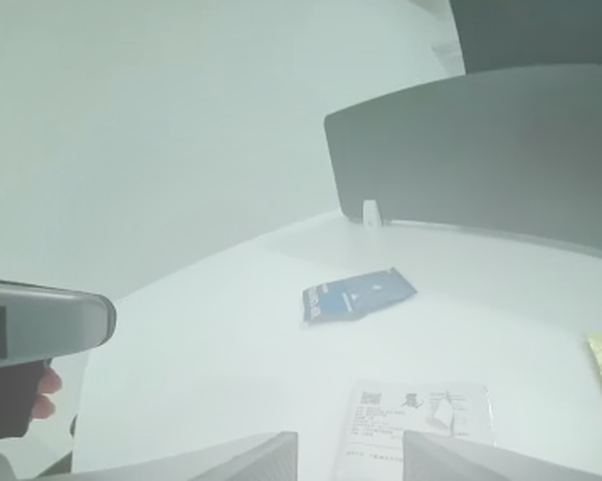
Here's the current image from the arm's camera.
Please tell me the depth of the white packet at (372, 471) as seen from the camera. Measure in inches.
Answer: 3.7 in from the camera.
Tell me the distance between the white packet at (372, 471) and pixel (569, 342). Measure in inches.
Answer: They're about 7.2 in apart.
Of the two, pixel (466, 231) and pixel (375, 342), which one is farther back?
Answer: Pixel (466, 231), it's more distant.
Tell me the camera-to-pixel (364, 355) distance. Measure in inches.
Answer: It's roughly 7.2 in from the lens.
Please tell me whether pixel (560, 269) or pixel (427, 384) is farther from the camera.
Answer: That's pixel (560, 269).
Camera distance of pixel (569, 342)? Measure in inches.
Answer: Somewhere near 4.7 in.
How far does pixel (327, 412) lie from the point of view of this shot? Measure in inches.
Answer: I'd estimate 5.5 in.
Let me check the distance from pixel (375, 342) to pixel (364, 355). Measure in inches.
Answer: The distance is about 0.7 in.
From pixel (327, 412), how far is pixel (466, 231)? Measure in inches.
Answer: My estimate is 15.8 in.
